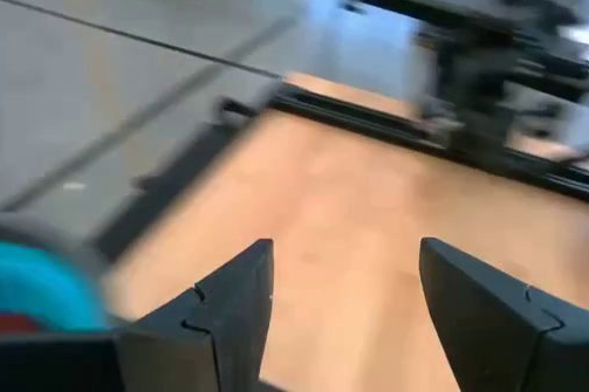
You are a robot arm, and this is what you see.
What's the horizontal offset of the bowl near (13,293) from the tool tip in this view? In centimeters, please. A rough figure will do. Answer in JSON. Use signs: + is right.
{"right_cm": -18}

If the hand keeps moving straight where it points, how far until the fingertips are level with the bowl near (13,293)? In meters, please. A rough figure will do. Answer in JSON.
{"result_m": 0.08}

